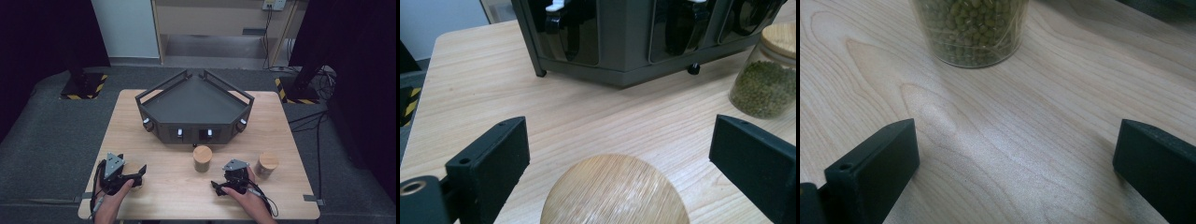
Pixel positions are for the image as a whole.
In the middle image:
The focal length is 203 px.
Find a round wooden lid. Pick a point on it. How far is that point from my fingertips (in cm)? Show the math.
Where the fingertips would meet: at (616, 124), depth ≈ 11.2 cm
Round wooden lid: at (615, 191), depth ≈ 9.7 cm
Ahead = object depth - fingertip depth = 9.7 - 11.2 = -1.5 cm
Right of the fingertips ≈ -0.2 cm
Down from the fingertips ≈ 3.2 cm
Straight-line distance = sqrt(ahead^2 + right^2 + down^2) = sqrt((-1.5)^2 + (-0.2)^2 + 3.2^2) = 3.5 cm
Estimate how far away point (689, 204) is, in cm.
17.6
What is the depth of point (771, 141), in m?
0.07
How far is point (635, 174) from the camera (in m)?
0.10
